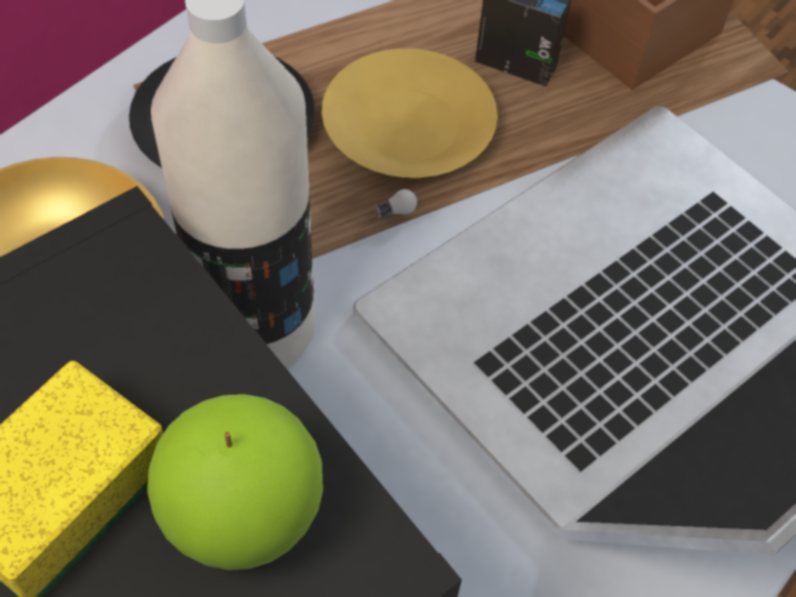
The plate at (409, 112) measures 14.7 cm across.
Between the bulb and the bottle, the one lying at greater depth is the bulb.
